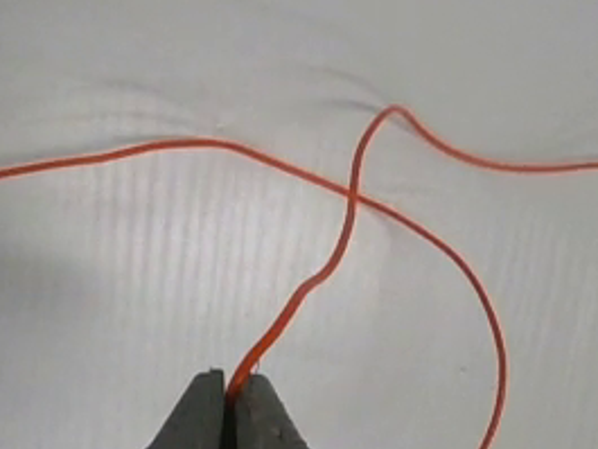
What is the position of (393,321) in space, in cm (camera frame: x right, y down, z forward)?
(2.6, 2.9, 25.9)

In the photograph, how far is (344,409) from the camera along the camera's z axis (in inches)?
10.06

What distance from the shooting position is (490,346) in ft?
0.892

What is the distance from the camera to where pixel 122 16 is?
0.735 ft

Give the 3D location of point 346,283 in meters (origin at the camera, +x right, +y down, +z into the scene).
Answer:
(0.012, 0.017, 0.252)

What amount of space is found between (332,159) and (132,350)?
7.7 cm

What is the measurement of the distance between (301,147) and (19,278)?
0.274 ft

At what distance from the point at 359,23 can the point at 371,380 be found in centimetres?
10.1

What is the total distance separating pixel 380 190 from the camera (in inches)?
9.99

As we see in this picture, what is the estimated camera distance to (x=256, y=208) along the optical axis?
0.790 feet

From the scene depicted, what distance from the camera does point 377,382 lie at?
0.259m

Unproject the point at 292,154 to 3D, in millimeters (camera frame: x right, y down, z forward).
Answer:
(-4, -19, 243)

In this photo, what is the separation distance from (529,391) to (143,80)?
153mm

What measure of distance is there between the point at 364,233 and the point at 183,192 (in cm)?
5.4

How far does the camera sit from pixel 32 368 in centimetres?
22.2

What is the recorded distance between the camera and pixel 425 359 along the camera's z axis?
0.264 m

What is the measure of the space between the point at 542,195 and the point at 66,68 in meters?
0.146

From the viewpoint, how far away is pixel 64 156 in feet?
0.725
